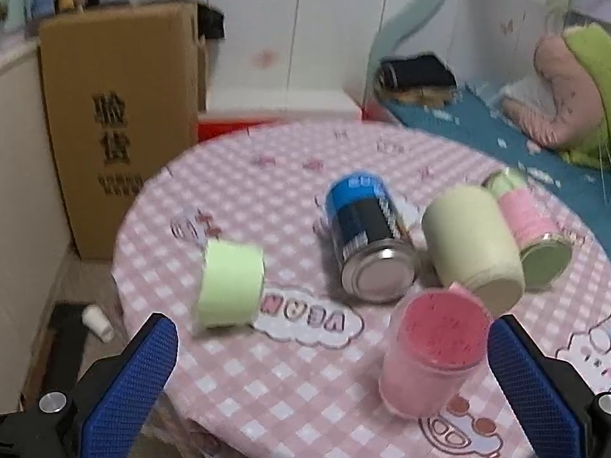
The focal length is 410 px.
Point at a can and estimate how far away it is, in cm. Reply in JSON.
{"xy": [370, 237], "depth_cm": 30.5}
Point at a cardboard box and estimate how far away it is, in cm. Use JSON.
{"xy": [120, 73], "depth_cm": 95.2}
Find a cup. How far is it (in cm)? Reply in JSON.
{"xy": [440, 330], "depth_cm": 22.8}
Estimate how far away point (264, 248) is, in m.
0.38
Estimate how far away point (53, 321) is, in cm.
100.6
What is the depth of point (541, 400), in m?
0.08
